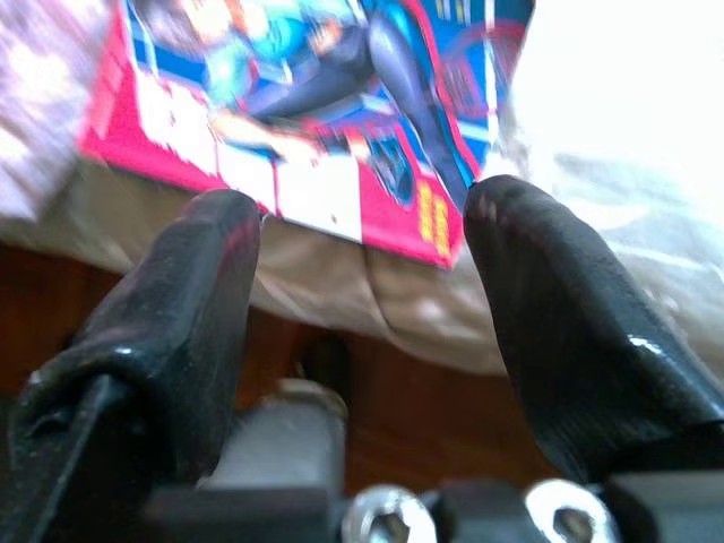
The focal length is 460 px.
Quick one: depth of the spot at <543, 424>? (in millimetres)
about 71 millimetres

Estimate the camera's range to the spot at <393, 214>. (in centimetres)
about 25.8 centimetres

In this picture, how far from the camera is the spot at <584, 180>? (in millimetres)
about 251 millimetres

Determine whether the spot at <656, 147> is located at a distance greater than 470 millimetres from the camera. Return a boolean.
false

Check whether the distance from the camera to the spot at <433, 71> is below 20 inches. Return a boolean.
true

